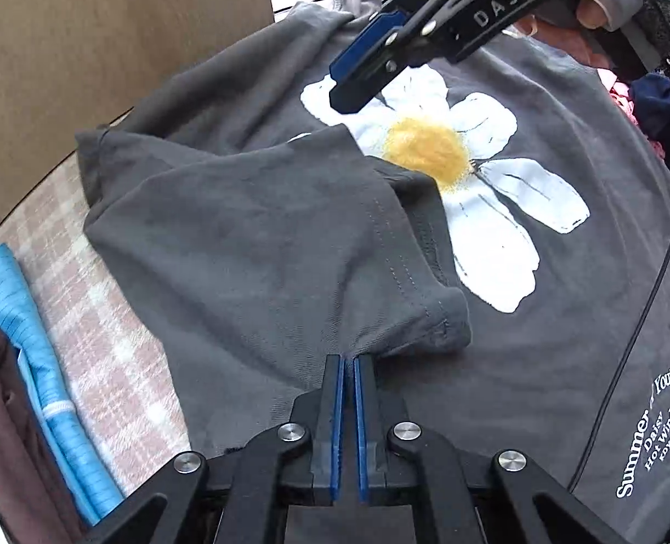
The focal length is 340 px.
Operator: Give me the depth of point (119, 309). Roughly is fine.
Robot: 17 centimeters.
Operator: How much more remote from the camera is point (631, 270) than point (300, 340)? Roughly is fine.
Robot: 5 centimeters.
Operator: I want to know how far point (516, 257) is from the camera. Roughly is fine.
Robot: 18 centimeters.
